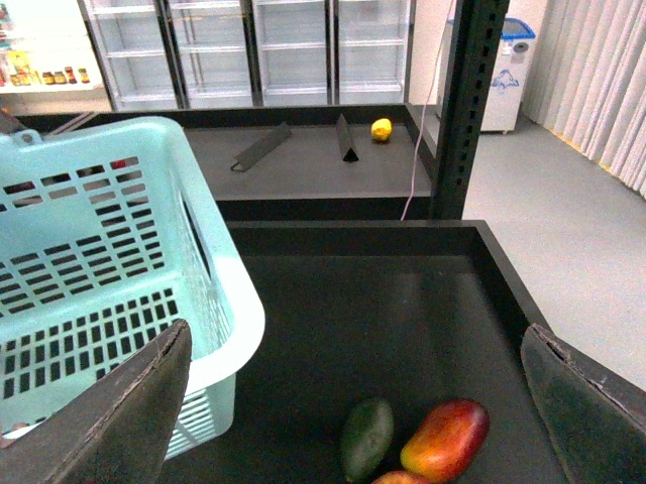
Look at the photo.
Say how much deeper the spot at column 378, row 420 sits than the spot at column 65, row 447.
Options: 330 centimetres | 163 centimetres | 40 centimetres | 81 centimetres
Answer:
40 centimetres
Say how much deeper the spot at column 300, row 453 sits than the spot at column 250, row 347.
Options: 44 centimetres | 25 centimetres
Answer:
25 centimetres
How distant is the spot at column 250, row 347 from the spot at column 65, row 447?
Options: 16 centimetres | 101 centimetres | 54 centimetres | 29 centimetres
Answer:
16 centimetres
how far between the spot at column 300, row 453 and the spot at column 326, row 453
Options: 3 centimetres | 1 centimetre | 2 centimetres | 6 centimetres
Answer:
3 centimetres
